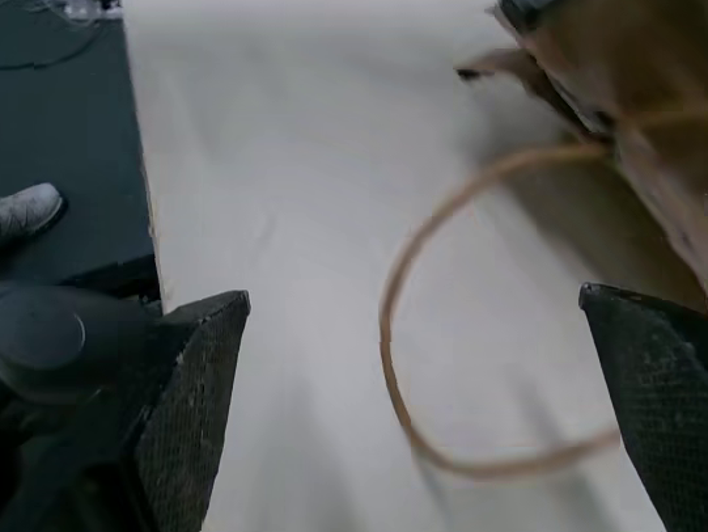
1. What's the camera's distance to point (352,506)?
approx. 150 mm
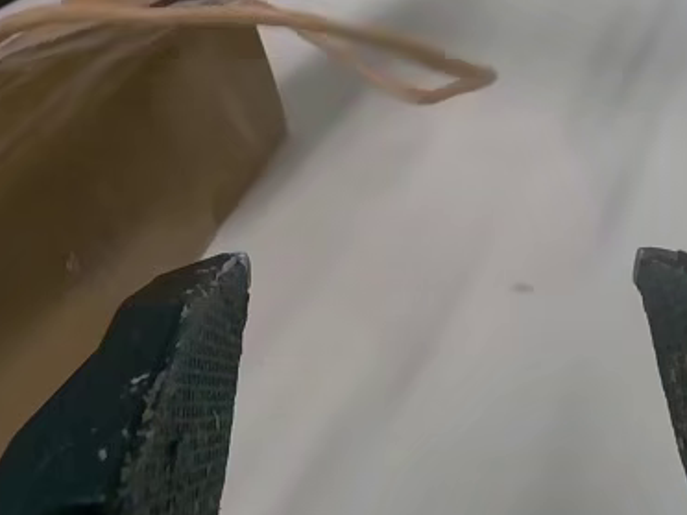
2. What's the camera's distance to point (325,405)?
approx. 206 mm
